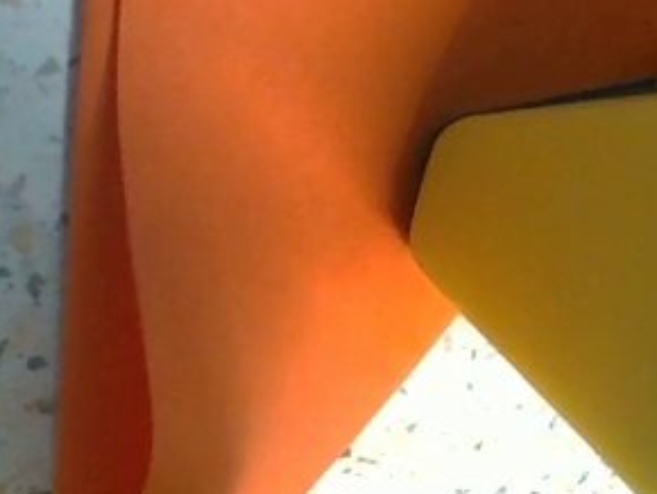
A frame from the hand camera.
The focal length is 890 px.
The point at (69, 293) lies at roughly 8 cm from the camera.
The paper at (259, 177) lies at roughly 8 cm from the camera.
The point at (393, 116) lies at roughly 9 cm from the camera.
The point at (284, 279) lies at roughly 9 cm from the camera.
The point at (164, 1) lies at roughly 7 cm from the camera.
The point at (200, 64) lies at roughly 7 cm from the camera.
